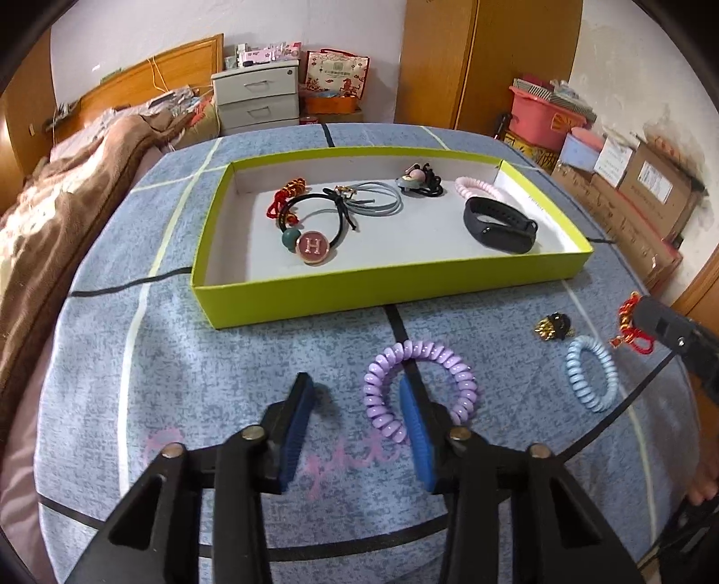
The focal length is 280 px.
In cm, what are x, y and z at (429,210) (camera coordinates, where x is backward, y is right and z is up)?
(-20.8, 6.0, 7.9)

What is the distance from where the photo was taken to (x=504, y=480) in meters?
0.06

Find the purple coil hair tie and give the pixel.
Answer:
(423, 387)

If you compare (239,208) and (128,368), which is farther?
(239,208)

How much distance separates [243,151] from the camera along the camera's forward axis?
280mm

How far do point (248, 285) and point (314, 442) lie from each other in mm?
74

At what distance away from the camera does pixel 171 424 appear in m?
0.10

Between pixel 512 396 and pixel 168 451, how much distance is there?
0.497ft

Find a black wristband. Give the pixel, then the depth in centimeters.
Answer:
[499,225], 17.4 centimeters

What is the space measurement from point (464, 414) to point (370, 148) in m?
0.22

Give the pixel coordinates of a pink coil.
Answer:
(479, 188)

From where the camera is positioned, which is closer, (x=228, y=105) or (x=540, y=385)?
(x=540, y=385)

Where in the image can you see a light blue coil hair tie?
[591, 373]

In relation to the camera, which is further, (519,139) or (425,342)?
(519,139)

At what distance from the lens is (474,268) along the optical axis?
137 mm

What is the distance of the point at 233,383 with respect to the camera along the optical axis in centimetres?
12.0

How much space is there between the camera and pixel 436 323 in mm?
146

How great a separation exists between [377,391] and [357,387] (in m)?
0.01

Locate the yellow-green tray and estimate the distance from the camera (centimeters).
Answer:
[387, 288], 13.6 centimeters

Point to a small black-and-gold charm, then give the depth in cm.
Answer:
(554, 326), 14.1 cm

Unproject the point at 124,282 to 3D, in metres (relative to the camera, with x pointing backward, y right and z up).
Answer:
(-0.150, -0.170, 0.020)

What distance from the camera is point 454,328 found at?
14.5cm

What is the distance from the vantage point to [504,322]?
0.15 meters
